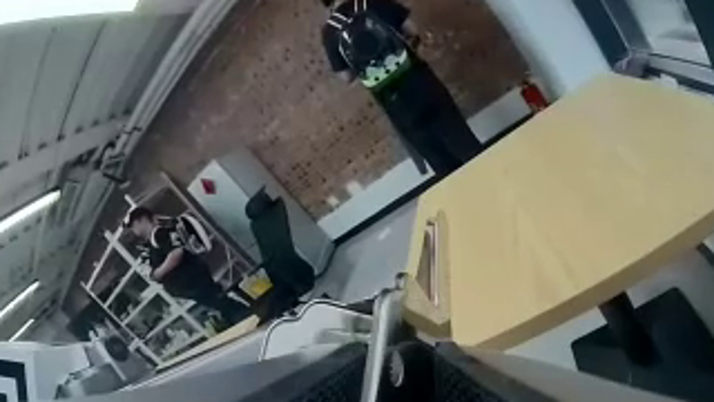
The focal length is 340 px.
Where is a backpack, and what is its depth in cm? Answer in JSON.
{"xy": [378, 54], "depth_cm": 181.6}
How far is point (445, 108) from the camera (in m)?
2.086
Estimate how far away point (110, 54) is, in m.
2.432
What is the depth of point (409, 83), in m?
1.971
